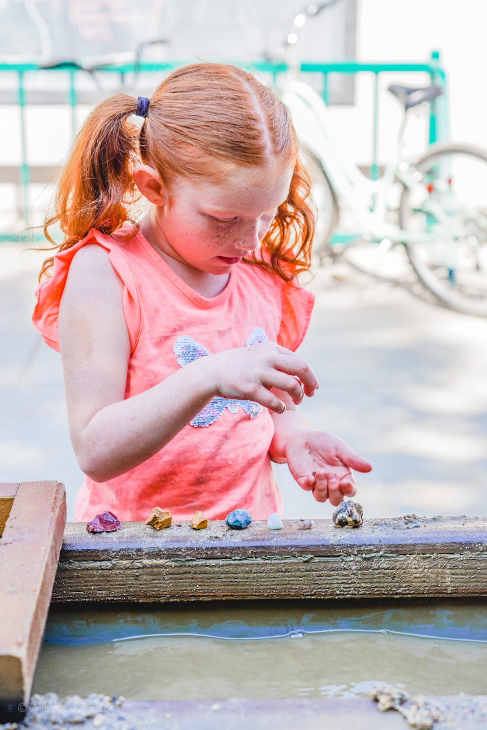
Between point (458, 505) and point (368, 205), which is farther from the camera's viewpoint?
point (368, 205)

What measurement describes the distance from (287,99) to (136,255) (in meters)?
3.74

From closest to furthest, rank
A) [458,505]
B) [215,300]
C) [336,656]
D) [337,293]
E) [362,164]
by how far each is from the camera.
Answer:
[336,656], [215,300], [458,505], [337,293], [362,164]

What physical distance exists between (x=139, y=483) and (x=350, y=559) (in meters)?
0.42

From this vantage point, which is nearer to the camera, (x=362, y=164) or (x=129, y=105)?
(x=129, y=105)

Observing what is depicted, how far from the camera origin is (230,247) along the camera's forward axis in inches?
42.0

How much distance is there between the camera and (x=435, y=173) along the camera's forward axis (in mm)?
4387

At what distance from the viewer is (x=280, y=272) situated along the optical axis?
1.37m

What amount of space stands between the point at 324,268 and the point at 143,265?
3898 millimetres

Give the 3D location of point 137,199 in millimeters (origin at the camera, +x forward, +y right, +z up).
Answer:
(1244, -160, 250)

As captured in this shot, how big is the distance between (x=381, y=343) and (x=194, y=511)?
265cm

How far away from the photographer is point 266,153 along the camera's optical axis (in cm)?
104

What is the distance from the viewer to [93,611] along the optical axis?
829 millimetres

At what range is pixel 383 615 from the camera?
0.84 meters

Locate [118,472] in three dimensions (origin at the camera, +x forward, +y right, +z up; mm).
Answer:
(1007, -153, -131)

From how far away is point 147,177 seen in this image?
1.11m

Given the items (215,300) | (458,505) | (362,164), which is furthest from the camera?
(362,164)

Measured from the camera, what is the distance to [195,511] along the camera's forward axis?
117 cm

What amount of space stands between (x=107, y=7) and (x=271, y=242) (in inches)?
236

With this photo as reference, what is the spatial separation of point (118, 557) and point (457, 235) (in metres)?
3.85

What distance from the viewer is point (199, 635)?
0.82 meters

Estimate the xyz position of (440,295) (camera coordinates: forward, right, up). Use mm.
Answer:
(4246, 1019, 358)

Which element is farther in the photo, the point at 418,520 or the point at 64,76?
the point at 64,76
